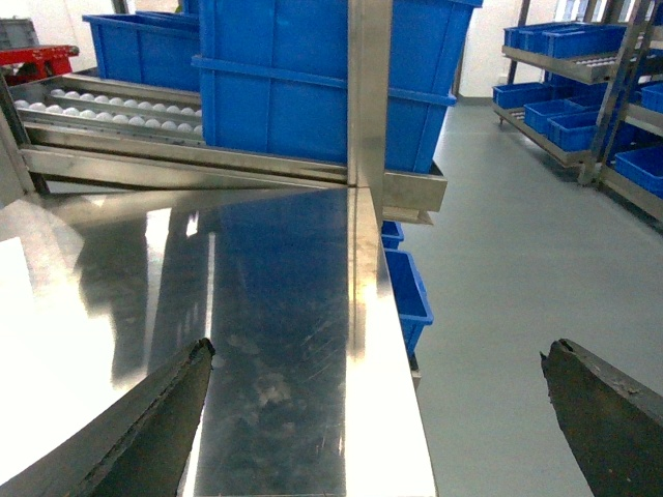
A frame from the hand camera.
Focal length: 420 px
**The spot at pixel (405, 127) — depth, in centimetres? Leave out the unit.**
78.8

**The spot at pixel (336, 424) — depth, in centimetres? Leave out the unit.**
32.4

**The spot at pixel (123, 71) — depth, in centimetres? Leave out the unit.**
116.7

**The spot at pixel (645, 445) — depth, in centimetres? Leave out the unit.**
6.9

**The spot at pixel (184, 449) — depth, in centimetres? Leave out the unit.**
9.0

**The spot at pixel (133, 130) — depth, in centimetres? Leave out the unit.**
92.7

